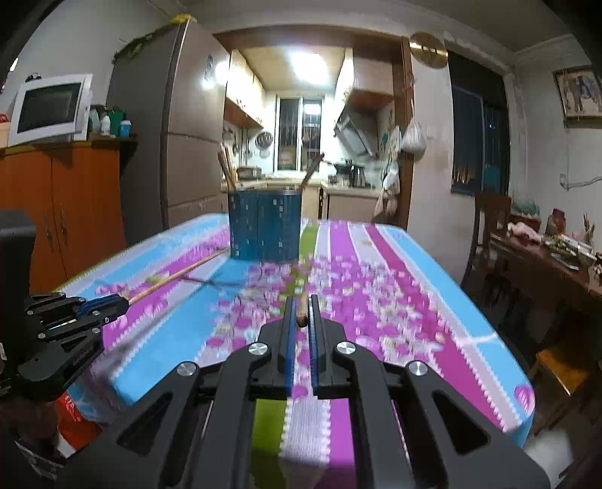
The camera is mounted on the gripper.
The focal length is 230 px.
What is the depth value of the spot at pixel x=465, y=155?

roughly 1.41 meters

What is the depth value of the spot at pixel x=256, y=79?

roughly 2.49 meters

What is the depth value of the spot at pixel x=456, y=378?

roughly 0.18 meters

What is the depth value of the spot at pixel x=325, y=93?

roughly 3.14 meters

